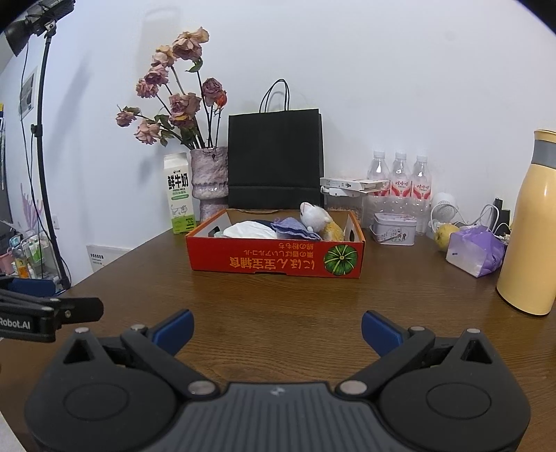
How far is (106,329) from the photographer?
0.31 metres

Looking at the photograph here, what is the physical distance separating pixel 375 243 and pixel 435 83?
0.51m

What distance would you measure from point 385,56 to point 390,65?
31 millimetres

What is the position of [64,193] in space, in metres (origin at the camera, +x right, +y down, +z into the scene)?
(-1.228, -0.329, 1.068)

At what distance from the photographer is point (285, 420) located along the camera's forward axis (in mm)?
45

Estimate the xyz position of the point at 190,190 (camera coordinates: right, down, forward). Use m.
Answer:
(-0.254, -0.174, 0.700)

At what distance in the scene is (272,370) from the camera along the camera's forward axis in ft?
0.86

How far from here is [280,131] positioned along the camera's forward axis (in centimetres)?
60.1

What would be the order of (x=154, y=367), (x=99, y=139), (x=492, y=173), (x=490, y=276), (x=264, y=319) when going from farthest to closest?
(x=99, y=139) → (x=492, y=173) → (x=490, y=276) → (x=264, y=319) → (x=154, y=367)

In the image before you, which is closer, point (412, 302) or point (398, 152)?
point (412, 302)

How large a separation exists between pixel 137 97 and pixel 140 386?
1.09 meters

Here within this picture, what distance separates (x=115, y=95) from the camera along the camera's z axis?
78.2 cm

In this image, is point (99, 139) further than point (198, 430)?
Yes

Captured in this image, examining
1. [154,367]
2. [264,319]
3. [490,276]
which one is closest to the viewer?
[154,367]

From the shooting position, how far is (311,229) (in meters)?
0.50

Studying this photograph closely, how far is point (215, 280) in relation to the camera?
0.46 meters

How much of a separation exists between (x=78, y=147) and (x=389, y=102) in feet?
4.48

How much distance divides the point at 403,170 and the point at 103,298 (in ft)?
2.55

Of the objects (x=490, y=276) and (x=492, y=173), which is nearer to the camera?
(x=490, y=276)

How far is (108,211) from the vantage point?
1.00 meters

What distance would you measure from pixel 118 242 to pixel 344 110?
1.09 metres

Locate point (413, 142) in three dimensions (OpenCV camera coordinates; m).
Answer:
(0.379, -0.307, 0.612)

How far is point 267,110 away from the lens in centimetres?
68.9
